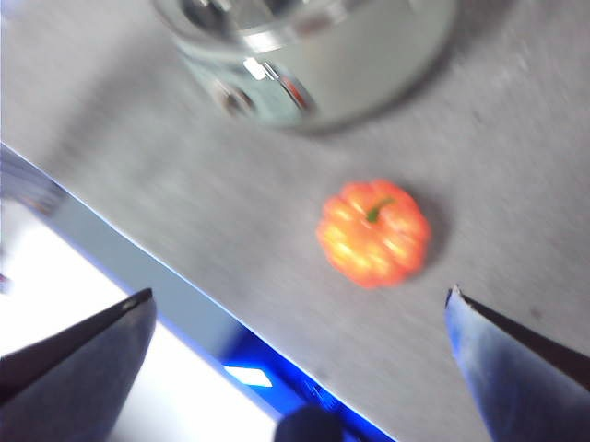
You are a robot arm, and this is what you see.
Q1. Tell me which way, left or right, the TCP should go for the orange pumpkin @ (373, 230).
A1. With respect to the fingers, the orange pumpkin @ (373, 230) is located on the right.

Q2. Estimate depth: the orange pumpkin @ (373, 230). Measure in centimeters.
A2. The orange pumpkin @ (373, 230) lies at roughly 29.6 centimetres from the camera.

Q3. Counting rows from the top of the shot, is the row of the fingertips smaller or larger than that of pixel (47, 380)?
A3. The row number is smaller for the fingertips.

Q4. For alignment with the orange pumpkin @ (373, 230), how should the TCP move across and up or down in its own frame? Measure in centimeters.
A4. The in-plane displacement from the gripper axis to the orange pumpkin @ (373, 230) amounts to 5.2 centimetres to the right and 4.2 centimetres down.

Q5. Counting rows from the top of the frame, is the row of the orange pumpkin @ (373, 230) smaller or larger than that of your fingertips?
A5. The row number is smaller for the orange pumpkin @ (373, 230).

